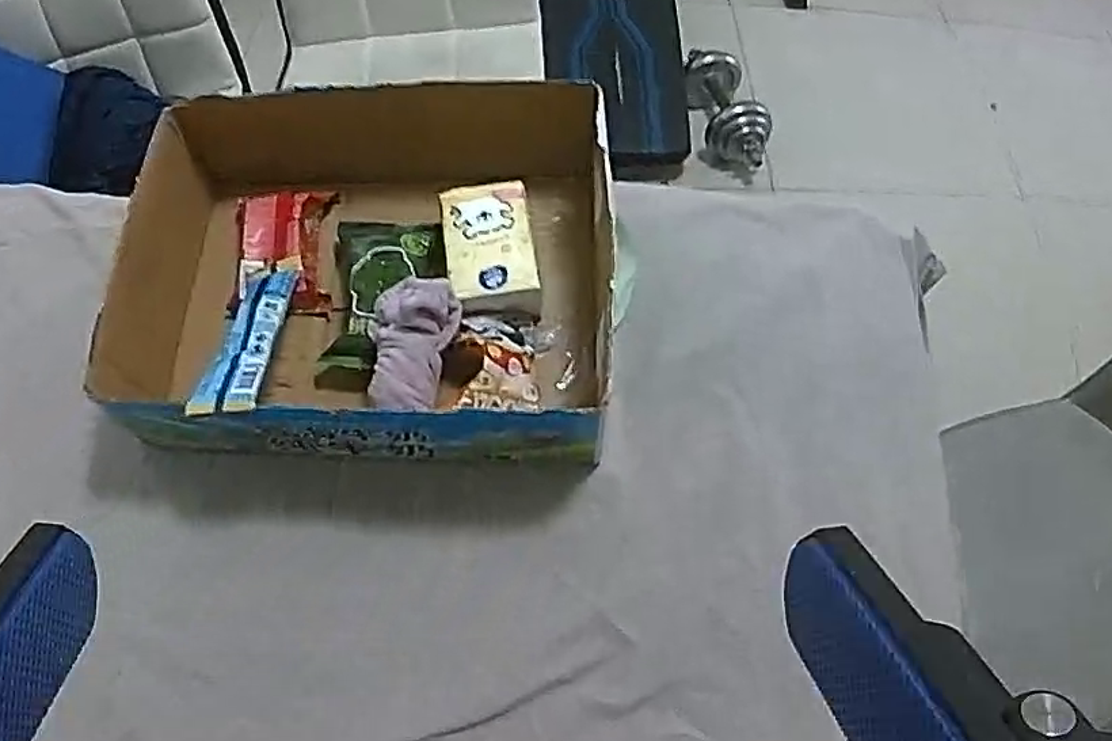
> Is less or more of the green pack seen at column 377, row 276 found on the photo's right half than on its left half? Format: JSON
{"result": "less"}
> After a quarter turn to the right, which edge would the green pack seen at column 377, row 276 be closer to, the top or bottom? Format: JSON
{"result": "top"}
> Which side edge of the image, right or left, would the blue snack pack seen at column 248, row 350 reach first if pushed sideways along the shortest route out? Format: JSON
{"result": "left"}
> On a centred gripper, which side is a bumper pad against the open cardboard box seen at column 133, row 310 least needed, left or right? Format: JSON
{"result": "right"}
